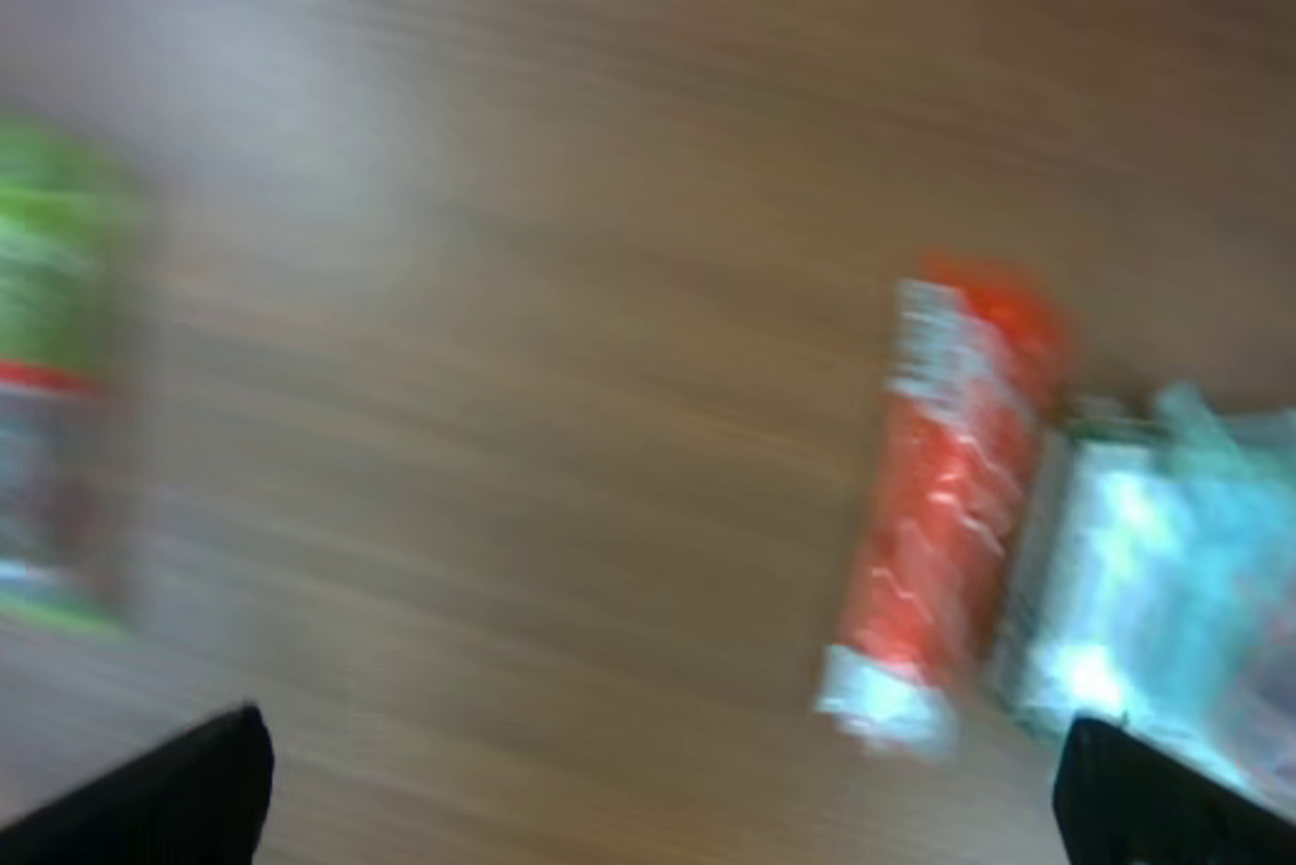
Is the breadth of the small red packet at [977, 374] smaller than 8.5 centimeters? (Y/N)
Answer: Y
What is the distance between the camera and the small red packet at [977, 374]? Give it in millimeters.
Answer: 247 millimeters from the camera.
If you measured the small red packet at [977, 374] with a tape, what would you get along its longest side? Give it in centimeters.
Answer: It measures roughly 16.0 centimeters.
